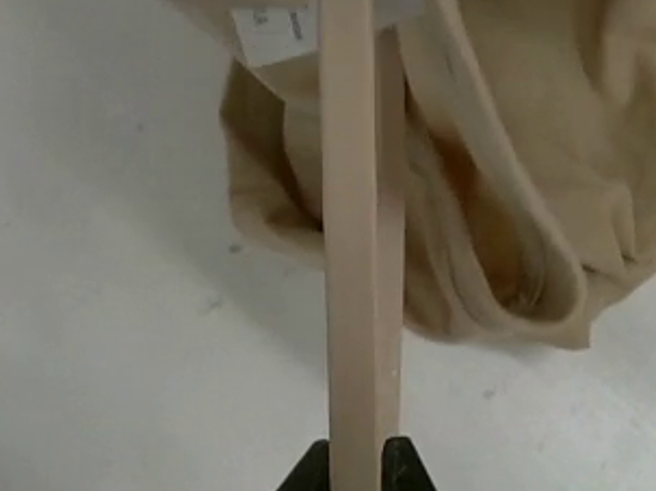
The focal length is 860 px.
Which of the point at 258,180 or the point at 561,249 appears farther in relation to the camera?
the point at 258,180

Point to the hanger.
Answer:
(353, 150)

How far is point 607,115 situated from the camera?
377mm

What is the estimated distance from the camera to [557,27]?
1.266 feet

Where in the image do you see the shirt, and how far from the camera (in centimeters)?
(609, 81), 37.5 centimeters

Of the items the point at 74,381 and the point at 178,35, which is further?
the point at 178,35

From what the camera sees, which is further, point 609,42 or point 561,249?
point 609,42

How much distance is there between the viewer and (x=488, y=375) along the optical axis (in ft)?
1.219

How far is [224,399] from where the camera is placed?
14.75 inches

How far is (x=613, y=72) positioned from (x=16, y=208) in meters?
0.270

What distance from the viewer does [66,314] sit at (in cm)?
38.6

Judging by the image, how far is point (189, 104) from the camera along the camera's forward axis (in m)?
0.402

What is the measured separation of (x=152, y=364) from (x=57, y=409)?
4.6 centimetres

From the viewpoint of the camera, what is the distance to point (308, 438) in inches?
14.54

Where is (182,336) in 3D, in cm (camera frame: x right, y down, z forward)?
(-6.3, 4.1, 38.1)

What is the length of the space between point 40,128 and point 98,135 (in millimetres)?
26

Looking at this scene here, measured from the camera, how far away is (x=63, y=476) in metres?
0.371

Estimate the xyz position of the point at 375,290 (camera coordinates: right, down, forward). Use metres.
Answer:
(0.006, 0.006, 0.113)

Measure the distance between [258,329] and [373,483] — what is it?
0.271m
